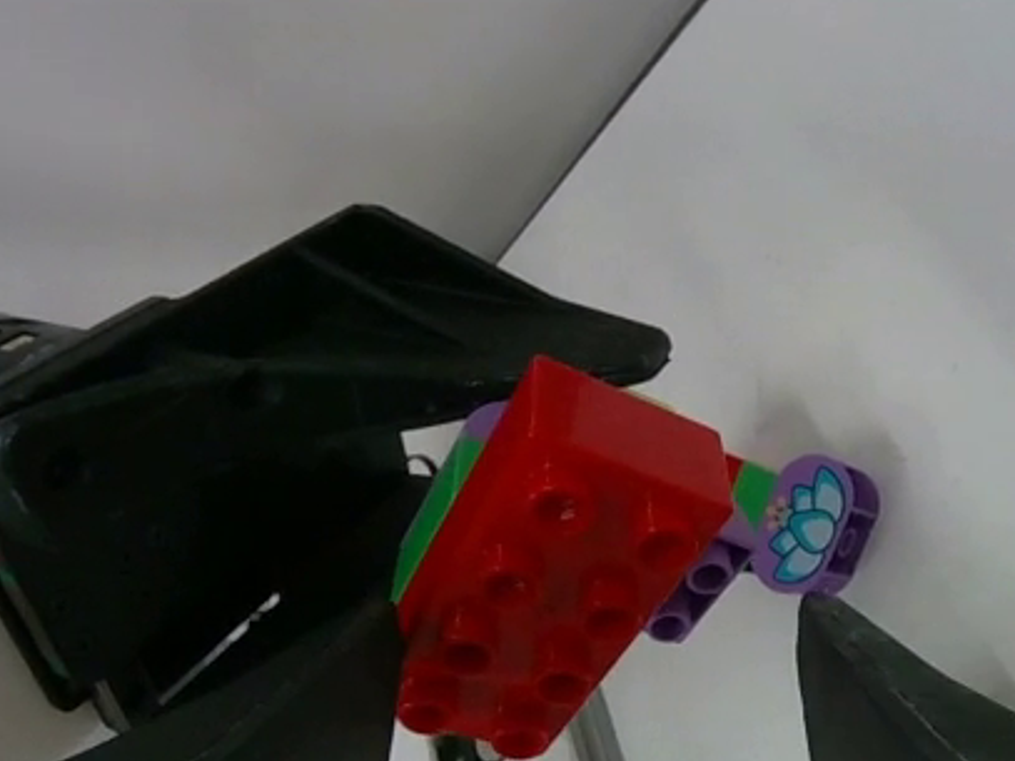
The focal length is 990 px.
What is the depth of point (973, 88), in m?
0.453
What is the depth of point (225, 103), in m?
0.648
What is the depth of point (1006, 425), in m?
0.406
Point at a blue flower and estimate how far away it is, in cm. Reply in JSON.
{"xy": [804, 542], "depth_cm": 42.5}
